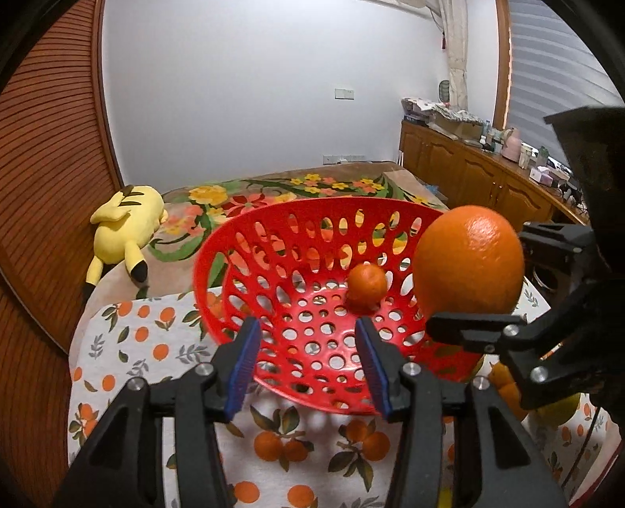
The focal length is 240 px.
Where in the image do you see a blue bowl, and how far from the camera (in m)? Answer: can't see any blue bowl
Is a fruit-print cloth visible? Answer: yes
